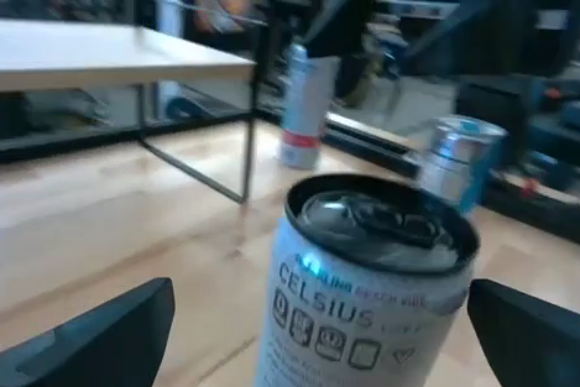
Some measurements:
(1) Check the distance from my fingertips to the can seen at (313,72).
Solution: I'd put it at 0.424 m.
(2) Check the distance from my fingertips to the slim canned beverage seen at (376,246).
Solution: I'd put it at 0.020 m.
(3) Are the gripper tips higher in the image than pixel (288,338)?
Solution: Yes.
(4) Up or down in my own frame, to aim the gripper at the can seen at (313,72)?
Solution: Shift up.
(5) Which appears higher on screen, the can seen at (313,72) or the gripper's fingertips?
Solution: In the picture, the can seen at (313,72) appears higher than the gripper's fingertips.
